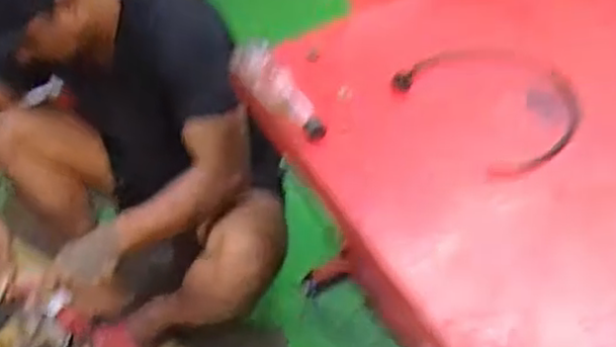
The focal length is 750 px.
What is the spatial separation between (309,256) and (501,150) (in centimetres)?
71.3

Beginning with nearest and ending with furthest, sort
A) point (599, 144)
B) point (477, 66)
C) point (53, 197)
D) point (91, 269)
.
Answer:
point (599, 144), point (477, 66), point (91, 269), point (53, 197)

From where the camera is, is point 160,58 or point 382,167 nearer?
point 382,167

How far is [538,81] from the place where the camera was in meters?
0.975

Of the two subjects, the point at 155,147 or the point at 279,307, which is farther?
the point at 279,307

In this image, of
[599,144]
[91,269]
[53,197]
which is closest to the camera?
[599,144]

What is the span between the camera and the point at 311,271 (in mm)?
1535

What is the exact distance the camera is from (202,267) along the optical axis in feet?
4.037

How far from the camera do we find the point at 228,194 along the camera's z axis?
4.214 ft

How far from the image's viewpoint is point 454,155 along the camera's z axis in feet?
2.992

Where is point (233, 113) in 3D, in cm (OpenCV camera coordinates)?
(-12.5, -10.0, 125.4)

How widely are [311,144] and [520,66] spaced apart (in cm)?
30.0

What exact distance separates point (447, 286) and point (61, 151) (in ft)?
3.104

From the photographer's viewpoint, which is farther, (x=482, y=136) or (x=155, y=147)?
(x=155, y=147)

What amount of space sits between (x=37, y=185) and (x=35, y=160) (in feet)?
0.165

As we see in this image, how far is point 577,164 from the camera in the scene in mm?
881

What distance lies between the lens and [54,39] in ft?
3.609

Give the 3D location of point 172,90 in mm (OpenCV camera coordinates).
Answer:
(-237, -145, 1308)

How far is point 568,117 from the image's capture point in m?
0.930

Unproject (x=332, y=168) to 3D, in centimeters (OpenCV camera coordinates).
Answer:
(3.0, -0.6, 91.8)

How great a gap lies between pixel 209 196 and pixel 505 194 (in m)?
0.570

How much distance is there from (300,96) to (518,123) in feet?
0.926

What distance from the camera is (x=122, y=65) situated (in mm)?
1266
